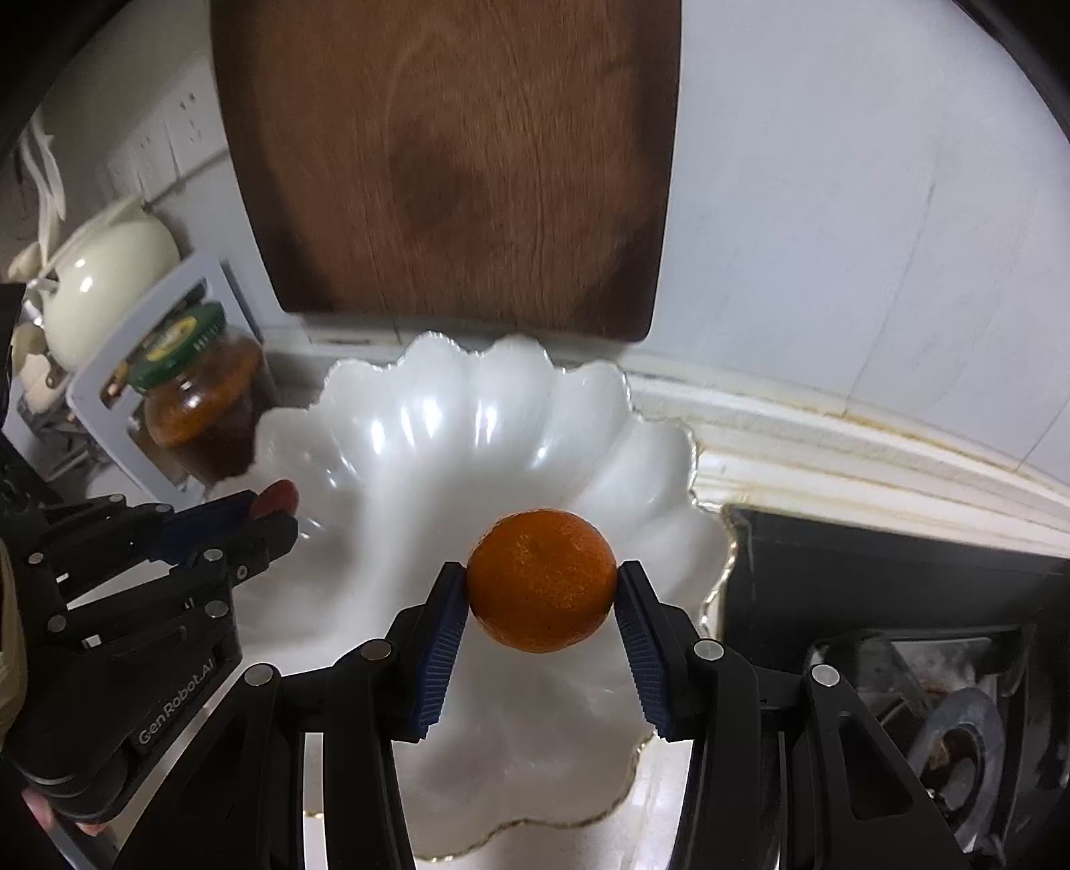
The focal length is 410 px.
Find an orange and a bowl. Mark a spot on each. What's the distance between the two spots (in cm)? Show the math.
Orange: pixel (544, 569), depth ≈ 10.5 cm
Bowl: pixel (406, 460), depth ≈ 27.1 cm
Difference in the image plane ≈ 9.6 cm
Depth difference = 27.1 - 10.5 = 16.6 cm
Total distance = √(difference in the image plane² + depth difference²) = √(9.6² + 16.6²) = 19.2 cm
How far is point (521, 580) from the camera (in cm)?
10.3
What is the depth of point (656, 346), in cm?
25.1
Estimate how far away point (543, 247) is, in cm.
18.2
